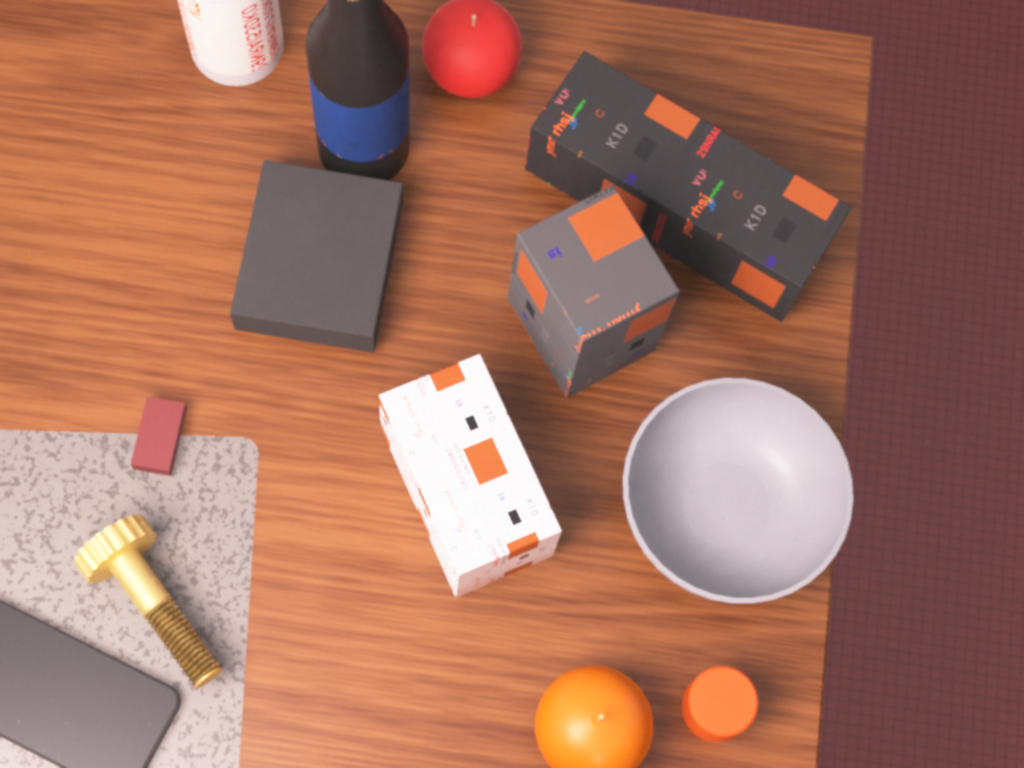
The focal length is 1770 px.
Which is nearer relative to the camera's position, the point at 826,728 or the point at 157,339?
the point at 157,339

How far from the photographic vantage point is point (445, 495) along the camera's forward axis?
3.344 ft

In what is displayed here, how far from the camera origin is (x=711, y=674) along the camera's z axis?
3.400ft

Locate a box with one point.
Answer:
[317,256]

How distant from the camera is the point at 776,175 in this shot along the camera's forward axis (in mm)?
1098

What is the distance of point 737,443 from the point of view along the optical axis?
3.631ft

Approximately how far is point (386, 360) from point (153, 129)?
0.220 metres

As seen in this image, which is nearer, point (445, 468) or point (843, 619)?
point (445, 468)

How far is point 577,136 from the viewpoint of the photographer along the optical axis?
109.9cm

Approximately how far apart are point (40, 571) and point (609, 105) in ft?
1.476

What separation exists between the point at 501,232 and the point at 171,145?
0.730ft

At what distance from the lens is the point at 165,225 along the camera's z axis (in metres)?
1.137

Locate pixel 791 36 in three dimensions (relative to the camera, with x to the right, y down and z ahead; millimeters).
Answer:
(189, -236, 1201)

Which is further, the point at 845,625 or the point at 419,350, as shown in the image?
the point at 845,625

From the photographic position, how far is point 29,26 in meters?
1.173

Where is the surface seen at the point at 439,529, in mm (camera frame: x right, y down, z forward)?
(-41, 83, 1013)

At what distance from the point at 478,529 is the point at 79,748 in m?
0.265

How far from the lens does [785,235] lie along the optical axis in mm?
1087
